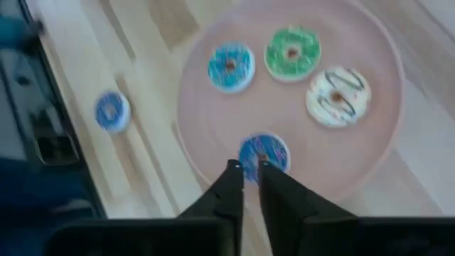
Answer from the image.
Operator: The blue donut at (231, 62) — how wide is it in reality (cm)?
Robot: 4.7
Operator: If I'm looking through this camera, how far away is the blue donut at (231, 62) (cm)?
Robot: 22.2
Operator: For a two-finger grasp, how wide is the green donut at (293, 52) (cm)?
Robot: 4.6
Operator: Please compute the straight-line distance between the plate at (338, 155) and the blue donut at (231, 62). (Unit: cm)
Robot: 12.7
